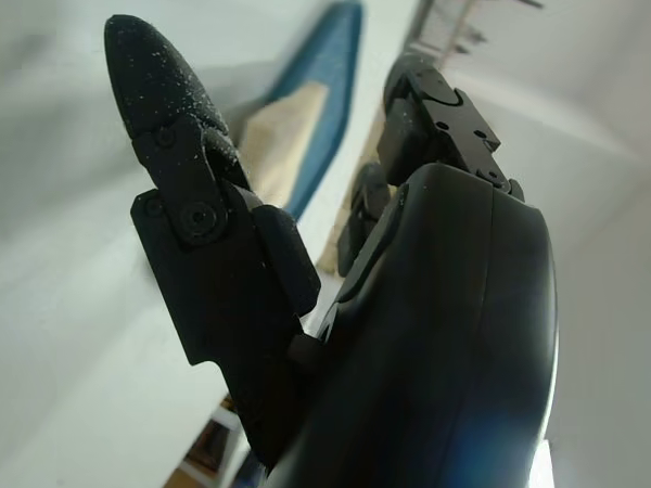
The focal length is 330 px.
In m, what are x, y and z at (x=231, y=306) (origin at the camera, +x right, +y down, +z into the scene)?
(-0.021, 0.014, 0.071)

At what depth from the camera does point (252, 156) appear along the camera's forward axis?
0.645 ft

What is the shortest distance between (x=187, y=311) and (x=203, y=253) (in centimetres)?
1.3

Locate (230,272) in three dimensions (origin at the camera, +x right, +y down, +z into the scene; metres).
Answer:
(-0.021, 0.006, 0.072)

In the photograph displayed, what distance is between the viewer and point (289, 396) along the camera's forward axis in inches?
2.74

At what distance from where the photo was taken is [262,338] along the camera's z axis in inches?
2.80

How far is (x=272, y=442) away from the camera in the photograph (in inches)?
2.69

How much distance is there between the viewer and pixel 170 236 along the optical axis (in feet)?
0.23

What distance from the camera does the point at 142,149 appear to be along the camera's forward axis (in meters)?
0.07

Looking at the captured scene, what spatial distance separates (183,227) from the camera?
0.07 metres

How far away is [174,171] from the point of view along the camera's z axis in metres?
0.07

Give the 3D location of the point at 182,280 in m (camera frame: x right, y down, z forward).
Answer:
(-0.031, 0.008, 0.071)

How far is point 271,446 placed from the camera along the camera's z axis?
6.8cm
